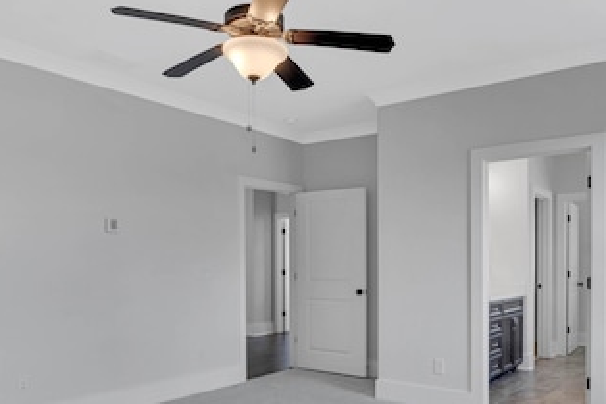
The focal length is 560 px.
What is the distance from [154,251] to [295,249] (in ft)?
6.92

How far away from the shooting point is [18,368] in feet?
12.1

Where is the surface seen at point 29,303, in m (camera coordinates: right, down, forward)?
(-1.94, 0.72, 3.82)

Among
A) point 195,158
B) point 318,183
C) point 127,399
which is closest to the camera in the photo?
point 127,399

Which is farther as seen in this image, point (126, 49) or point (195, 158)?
point (195, 158)

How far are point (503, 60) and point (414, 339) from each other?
228 cm

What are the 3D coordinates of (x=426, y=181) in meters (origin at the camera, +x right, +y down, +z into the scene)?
(1.02, -0.14, 4.79)

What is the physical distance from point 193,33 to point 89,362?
99.0 inches

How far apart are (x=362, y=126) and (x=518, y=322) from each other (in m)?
2.68

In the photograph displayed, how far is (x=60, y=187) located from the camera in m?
4.13

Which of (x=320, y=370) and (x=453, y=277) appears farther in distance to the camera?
(x=320, y=370)

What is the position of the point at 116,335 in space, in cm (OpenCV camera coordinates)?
(-151, 108, 435)

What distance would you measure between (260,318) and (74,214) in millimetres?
5337

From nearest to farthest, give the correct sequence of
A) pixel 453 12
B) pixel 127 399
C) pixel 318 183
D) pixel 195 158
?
1. pixel 453 12
2. pixel 127 399
3. pixel 195 158
4. pixel 318 183

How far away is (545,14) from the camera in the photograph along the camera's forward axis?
3618 millimetres

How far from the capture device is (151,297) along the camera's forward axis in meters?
4.66

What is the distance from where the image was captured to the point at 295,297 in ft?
21.0

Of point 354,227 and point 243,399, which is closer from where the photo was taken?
point 243,399

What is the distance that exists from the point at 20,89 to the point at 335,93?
8.29 ft

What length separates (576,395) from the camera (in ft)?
16.2

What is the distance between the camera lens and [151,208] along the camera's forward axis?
4776mm

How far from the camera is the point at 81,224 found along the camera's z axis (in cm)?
423

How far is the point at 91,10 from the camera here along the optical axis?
3.48 metres
